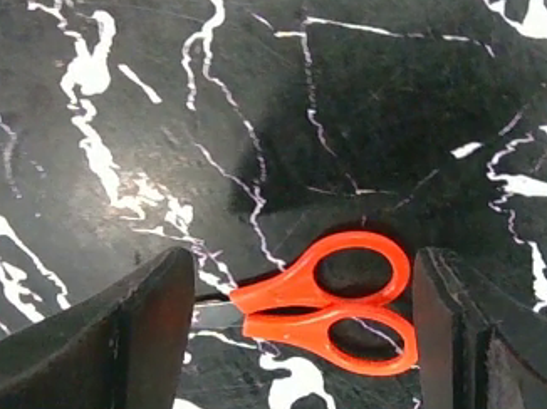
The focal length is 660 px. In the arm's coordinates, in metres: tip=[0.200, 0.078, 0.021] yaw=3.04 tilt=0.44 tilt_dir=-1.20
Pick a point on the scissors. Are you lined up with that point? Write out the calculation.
Scissors: at (294, 289)
Going straight down, the gripper lands at: (314, 232)
Offset right in the picture ≈ -0.005 m
Offset up in the picture ≈ -0.017 m
Picture right, in the arm's axes = (cos(yaw), sin(yaw)) = (cos(3.04), sin(3.04)) = (-0.995, 0.101)
Picture up, in the arm's axes = (-sin(yaw), cos(yaw)) = (-0.101, -0.995)
Move = offset right × picture right + offset up × picture up = -0.005 × (-0.995, 0.101) + (-0.017) × (-0.101, -0.995) = (0.007, 0.016) m
Target = tip + move = (0.200, 0.078) + (0.007, 0.016) = (0.207, 0.094) m
Length of the move = √(0.007² + 0.016²) = 0.017 m
Lined up (within 0.02 m)? 0.017 < 0.02, so yes
